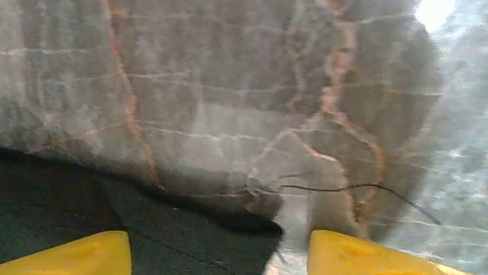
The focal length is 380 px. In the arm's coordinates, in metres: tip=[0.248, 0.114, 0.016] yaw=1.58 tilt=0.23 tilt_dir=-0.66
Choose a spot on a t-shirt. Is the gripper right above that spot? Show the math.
T-shirt: pixel (184, 264)
Spot straight below the gripper: (220, 242)
Gap right in the image ≈ -0.009 m
Gap up in the image ≈ -0.010 m
Image right, in the arm's axes = (cos(yaw), sin(yaw)) = (cos(1.58), sin(1.58)) = (-0.009, 1.000)
Image up, in the arm's axes = (-sin(yaw), cos(yaw)) = (-1.000, -0.009)
Move = gap right · image right + gap up · image up = -0.009 · (-0.009, 1.000) + (-0.010) · (-1.000, -0.009) = (0.010, -0.009) m
New position = tip + move = (0.248, 0.114) + (0.010, -0.009) = (0.258, 0.105) m
Length of the move = √(0.010² + (-0.009)²) = 0.013 m
Lined up (within 0.02 m)? 0.013 < 0.02, so yes
